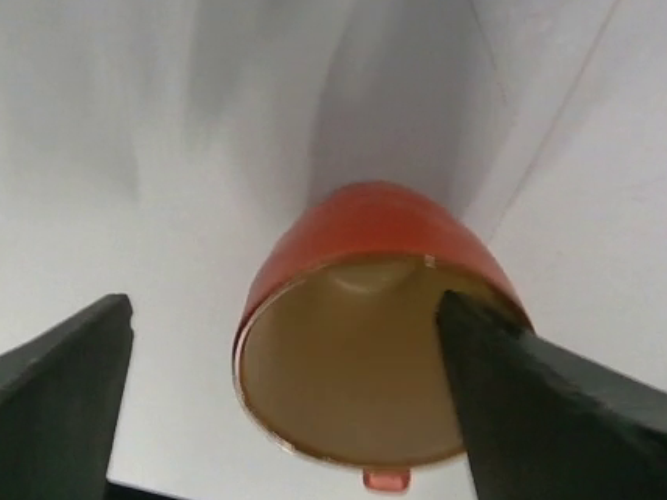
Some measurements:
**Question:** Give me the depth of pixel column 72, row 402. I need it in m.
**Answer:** Roughly 0.105 meters

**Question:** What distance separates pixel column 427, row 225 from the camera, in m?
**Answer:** Roughly 0.127 meters

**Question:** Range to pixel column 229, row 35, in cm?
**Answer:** Roughly 14.4 centimeters

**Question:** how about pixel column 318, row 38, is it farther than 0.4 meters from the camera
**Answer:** No

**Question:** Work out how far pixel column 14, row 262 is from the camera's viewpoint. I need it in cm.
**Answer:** Roughly 18.3 centimeters

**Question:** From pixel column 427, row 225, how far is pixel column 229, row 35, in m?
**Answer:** Roughly 0.066 meters

